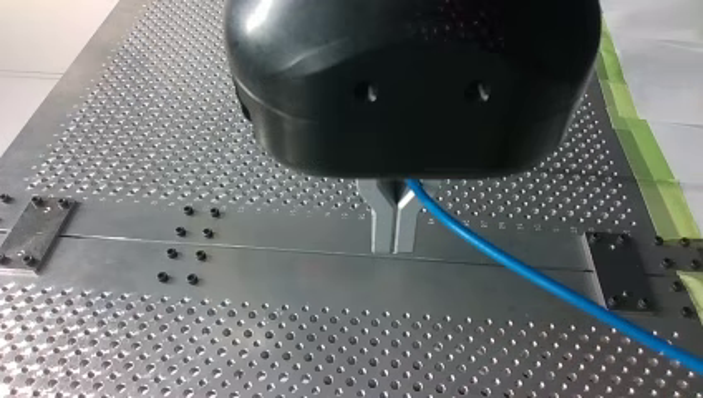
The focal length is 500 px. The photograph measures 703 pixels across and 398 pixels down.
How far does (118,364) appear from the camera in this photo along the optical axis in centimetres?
45.6

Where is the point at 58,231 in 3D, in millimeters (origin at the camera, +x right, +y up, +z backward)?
(-324, -18, -549)

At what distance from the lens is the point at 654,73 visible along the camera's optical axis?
0.785m

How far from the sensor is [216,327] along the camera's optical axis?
0.481m

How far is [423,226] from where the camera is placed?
1.869 feet

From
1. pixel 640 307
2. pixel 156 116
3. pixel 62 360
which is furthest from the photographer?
pixel 156 116

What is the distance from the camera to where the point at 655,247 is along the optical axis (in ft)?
1.821

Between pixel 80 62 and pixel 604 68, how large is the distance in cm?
80.0

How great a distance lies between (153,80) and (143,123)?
98 millimetres

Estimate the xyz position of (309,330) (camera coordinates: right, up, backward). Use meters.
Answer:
(-0.046, -0.111, -0.481)

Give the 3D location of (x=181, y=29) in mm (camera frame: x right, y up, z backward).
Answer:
(-288, 305, -830)

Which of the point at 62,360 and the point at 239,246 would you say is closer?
the point at 62,360

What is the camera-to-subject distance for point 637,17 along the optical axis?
2.950ft

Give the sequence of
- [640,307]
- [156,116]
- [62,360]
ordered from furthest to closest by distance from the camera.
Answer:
[156,116]
[640,307]
[62,360]

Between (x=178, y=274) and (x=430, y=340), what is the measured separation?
0.263m

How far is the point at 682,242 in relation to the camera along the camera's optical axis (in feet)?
1.839

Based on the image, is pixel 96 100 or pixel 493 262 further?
pixel 96 100

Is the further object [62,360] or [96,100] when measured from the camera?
[96,100]

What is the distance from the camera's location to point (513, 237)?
0.561m

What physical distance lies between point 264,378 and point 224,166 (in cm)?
28.0

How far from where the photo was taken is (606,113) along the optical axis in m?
0.711

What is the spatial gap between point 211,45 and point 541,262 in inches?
23.38

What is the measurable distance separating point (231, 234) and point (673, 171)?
1.802ft
